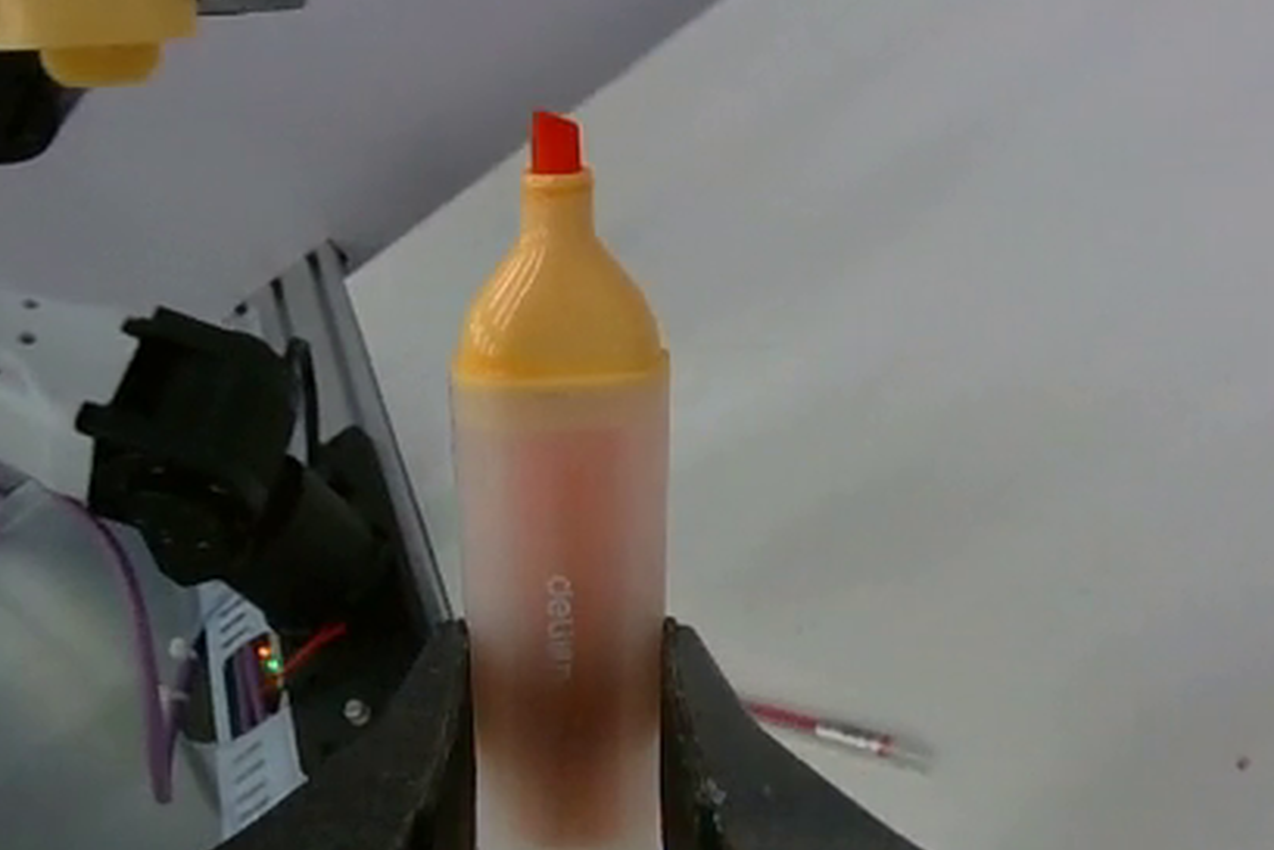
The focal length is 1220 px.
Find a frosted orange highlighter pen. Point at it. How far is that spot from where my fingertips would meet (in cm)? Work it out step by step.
Where the fingertips would meet: at (573, 658), depth ≈ 14.9 cm
Frosted orange highlighter pen: at (565, 368), depth ≈ 12.4 cm
Ahead = object depth - fingertip depth = 12.4 - 14.9 = -2.5 cm
Right of the fingertips ≈ 0.0 cm
Down from the fingertips ≈ -3.3 cm
Total distance = √(ahead² + right² + down²) = √((-2.5)² + 0.0² + (-3.3)²) = 4.1 cm
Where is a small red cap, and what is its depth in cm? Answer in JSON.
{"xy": [556, 141], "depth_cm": 12.1}
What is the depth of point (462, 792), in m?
0.116
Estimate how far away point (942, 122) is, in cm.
55.0
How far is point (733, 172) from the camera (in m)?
0.611
